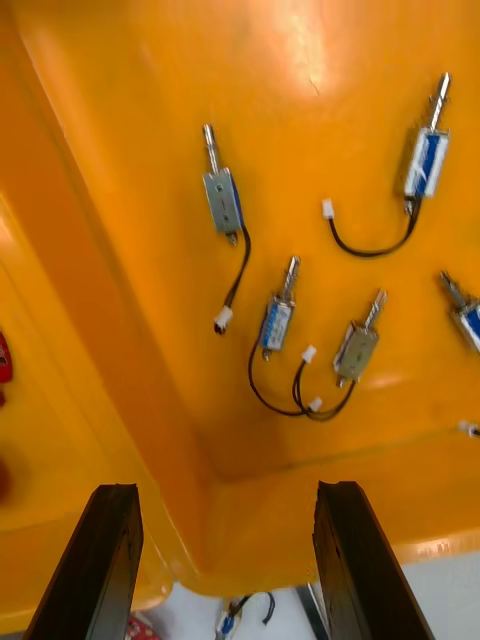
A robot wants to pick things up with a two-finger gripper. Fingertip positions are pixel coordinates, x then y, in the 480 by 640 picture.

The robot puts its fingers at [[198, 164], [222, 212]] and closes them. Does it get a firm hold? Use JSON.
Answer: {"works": false, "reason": "finger_hits_object"}

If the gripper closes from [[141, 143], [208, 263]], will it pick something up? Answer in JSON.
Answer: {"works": false, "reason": "misses"}

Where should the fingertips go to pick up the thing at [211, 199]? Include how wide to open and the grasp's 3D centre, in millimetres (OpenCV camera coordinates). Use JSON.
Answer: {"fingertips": [[186, 193], [257, 176]], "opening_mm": 37, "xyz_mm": [-4, -64, 200]}

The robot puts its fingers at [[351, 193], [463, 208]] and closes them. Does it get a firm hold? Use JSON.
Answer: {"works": true}

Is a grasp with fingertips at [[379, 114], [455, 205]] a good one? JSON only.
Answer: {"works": true}

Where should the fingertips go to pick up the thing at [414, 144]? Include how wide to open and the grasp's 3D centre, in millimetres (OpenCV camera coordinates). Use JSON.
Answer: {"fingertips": [[379, 168], [454, 176]], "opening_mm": 38, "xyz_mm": [93, -69, 194]}

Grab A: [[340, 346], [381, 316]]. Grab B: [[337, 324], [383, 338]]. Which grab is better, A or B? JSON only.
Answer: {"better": "B", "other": "too_narrow"}

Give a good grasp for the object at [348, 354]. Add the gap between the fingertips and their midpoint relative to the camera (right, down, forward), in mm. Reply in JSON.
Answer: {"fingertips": [[334, 317], [388, 344]], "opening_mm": 37, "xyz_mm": [75, 12, 223]}

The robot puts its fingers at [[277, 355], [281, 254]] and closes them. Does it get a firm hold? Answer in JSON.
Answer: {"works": false, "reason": "slips"}

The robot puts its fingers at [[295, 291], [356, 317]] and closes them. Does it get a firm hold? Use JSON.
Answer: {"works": false, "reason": "finger_hits_object"}

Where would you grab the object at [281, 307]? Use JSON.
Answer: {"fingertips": [[250, 292], [311, 308]]}

